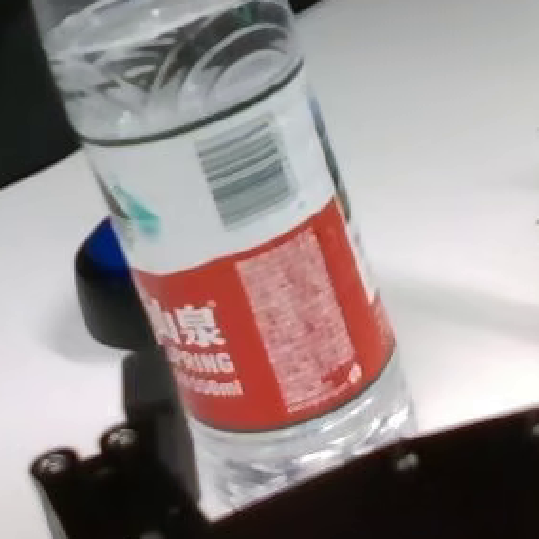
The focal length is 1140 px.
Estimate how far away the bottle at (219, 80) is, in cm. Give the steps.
Physical span ≈ 6.0 cm
Endpoints: (77, 132), (300, 51)
Span in the image = √((300 - 77)² + (132 - 51)²) = 237 px
Distance = focal length · physical span / span in the image = 1140 · 6.0 / 237 = 28.9 cm
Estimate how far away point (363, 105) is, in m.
0.598
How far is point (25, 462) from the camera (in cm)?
40.0
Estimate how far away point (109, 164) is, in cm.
29.1
